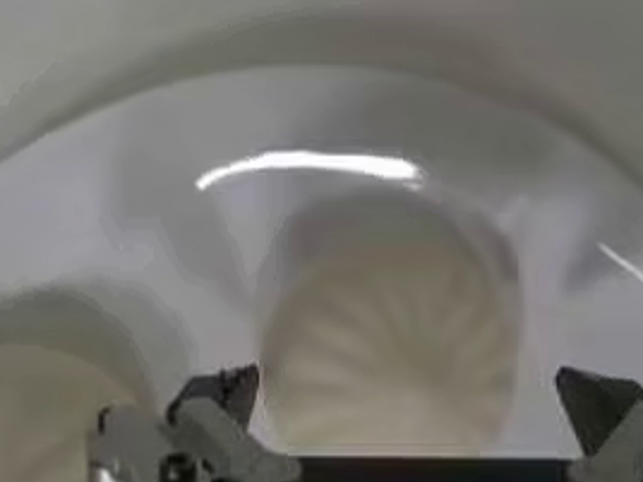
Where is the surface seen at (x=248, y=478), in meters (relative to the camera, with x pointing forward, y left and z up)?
(0.157, 0.014, -0.046)

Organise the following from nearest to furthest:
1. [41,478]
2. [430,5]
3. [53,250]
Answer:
1. [41,478]
2. [53,250]
3. [430,5]

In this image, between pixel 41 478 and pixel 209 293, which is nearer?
pixel 41 478

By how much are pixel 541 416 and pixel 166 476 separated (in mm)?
151

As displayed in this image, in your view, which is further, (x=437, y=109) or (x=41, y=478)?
(x=437, y=109)

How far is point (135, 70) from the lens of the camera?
0.260 metres

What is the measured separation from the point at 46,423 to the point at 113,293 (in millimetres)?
47

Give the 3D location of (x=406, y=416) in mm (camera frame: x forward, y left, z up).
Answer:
(226, -25, -50)

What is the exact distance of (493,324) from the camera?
9.03 inches

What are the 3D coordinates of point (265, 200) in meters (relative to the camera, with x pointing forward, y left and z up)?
(0.250, 0.017, 0.013)

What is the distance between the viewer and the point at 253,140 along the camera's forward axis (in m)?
0.244

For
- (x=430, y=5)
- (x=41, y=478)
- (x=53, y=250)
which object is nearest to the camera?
(x=41, y=478)

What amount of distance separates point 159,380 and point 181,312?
2.2 cm

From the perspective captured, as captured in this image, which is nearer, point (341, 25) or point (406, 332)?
point (406, 332)

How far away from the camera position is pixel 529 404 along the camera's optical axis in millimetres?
264

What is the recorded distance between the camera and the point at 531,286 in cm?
26.0

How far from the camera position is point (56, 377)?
0.741ft

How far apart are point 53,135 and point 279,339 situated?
89 millimetres

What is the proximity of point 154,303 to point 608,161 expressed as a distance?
153mm

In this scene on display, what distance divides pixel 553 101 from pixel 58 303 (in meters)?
0.177

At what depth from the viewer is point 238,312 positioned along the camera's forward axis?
256mm

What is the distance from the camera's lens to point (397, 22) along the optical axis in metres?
0.266

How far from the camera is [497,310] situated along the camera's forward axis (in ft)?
0.763
